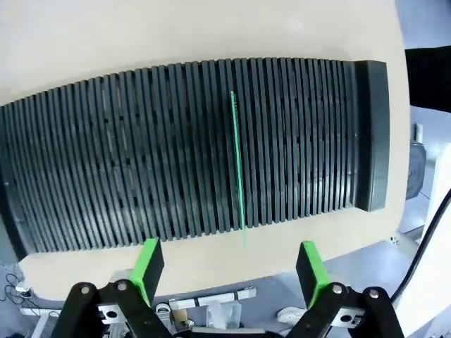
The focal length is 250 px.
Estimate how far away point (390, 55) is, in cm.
27.3
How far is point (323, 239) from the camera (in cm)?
32.0
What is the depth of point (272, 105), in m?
0.24
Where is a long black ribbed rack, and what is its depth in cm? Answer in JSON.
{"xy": [115, 160], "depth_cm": 22.7}
